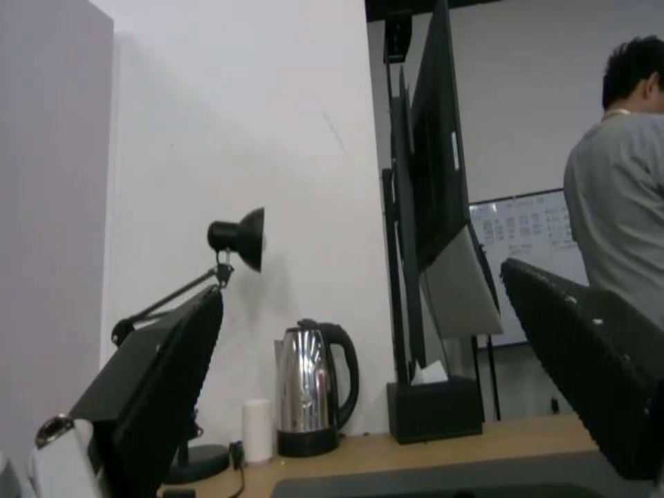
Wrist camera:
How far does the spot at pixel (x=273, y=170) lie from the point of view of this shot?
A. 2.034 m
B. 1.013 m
B
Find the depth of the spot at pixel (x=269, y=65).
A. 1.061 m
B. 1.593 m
A
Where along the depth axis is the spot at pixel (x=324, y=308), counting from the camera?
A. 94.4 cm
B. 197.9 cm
A
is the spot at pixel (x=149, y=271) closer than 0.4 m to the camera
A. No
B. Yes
A
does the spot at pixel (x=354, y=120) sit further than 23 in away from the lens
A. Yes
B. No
A
